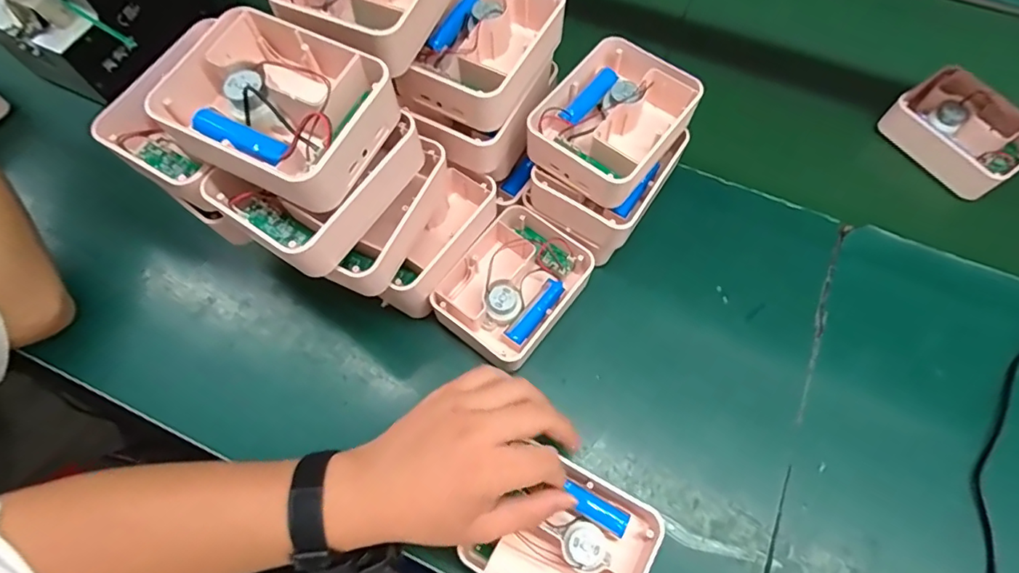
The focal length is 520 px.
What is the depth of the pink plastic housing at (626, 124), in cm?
43.5
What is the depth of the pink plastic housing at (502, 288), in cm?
47.0
